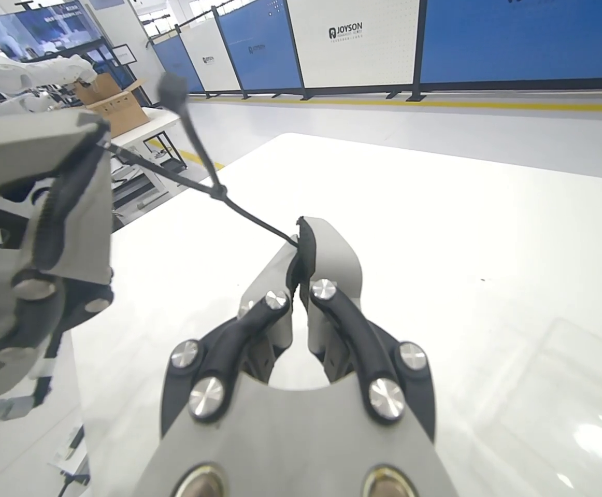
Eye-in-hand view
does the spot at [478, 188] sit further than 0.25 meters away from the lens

yes

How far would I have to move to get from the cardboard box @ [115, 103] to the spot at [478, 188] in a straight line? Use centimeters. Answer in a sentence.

The Euclidean distance from the cardboard box @ [115, 103] to the spot at [478, 188] measures 169.4 centimeters.

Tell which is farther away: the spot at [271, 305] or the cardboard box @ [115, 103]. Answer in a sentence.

Looking at the spot at [271, 305] and the cardboard box @ [115, 103], the one further back is the cardboard box @ [115, 103].

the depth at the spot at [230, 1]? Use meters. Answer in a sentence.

Seen from the camera, the spot at [230, 1] lies at a depth of 2.602 meters.

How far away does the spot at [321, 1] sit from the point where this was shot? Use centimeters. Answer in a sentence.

The depth of the spot at [321, 1] is 199.1 centimeters.

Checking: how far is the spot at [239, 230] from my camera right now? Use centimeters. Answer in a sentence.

From the viewpoint of this photo, the spot at [239, 230] is 39.5 centimeters away.

